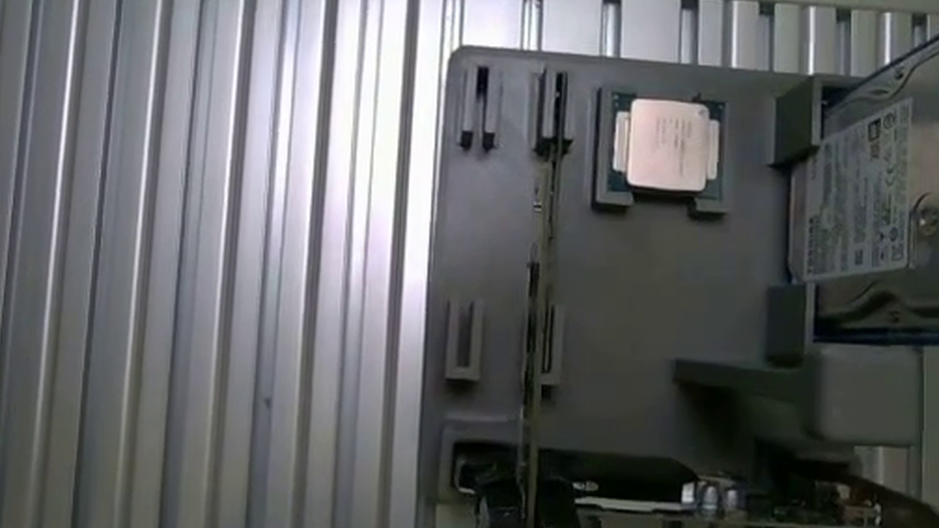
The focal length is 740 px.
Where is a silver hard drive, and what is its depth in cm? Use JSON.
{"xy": [917, 193], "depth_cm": 24.7}
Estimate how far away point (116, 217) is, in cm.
34.5
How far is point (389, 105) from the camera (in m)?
0.356
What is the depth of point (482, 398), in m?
0.336
